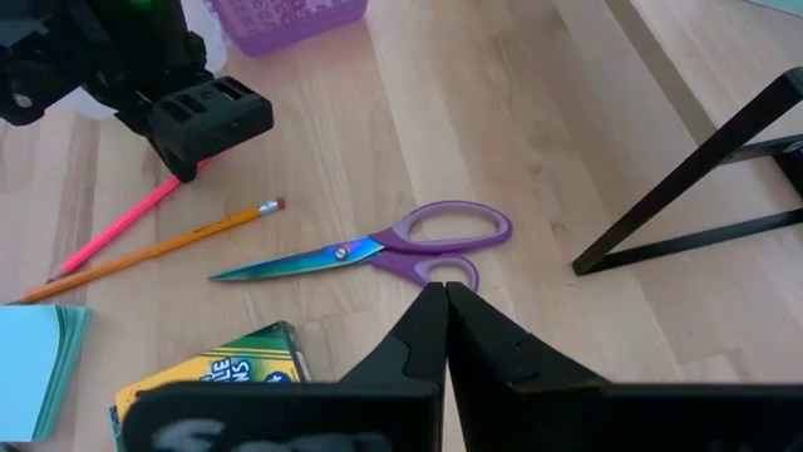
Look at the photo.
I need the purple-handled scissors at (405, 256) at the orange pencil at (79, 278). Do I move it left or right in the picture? left
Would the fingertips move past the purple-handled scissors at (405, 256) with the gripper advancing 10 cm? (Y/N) N
